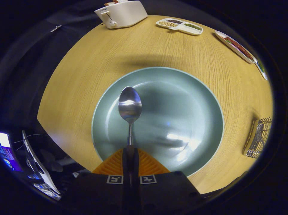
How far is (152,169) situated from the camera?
0.08m

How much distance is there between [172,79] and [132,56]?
11.9 centimetres

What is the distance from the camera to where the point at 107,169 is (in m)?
0.08

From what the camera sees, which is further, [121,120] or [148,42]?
[148,42]

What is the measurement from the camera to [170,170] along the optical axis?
0.13 meters

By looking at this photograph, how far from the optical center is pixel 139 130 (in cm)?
15.6

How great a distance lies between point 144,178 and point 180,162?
0.331 ft

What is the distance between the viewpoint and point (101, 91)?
0.19 m

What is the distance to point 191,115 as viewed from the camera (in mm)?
146

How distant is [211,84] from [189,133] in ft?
0.38

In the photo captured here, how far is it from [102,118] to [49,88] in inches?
12.86

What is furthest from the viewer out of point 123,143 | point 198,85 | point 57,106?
point 57,106

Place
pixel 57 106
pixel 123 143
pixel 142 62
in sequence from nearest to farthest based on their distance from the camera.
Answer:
pixel 123 143 < pixel 142 62 < pixel 57 106

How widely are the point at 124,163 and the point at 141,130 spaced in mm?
74

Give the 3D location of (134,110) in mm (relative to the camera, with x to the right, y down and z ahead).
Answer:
(-14, 5, 148)

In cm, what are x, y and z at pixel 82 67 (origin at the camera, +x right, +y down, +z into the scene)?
(-17.7, -14.0, 22.8)

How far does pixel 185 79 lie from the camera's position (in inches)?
5.62

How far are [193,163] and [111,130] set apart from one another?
0.16 m

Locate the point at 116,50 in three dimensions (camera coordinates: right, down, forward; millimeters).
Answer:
(-67, -180, 218)

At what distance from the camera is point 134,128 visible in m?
0.16

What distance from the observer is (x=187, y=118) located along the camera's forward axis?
146mm

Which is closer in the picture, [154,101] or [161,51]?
[154,101]
